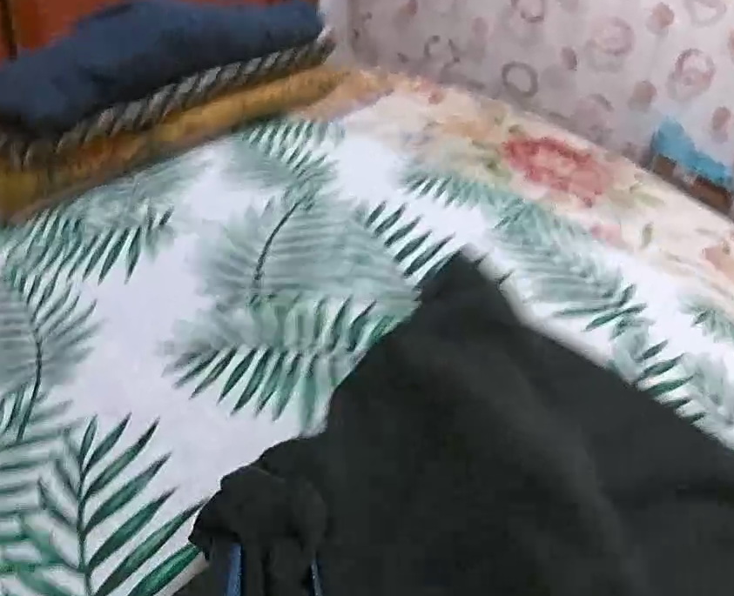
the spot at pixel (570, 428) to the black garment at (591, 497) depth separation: 1.4 inches
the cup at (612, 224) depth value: not in view
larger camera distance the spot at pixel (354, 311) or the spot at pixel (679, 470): the spot at pixel (354, 311)
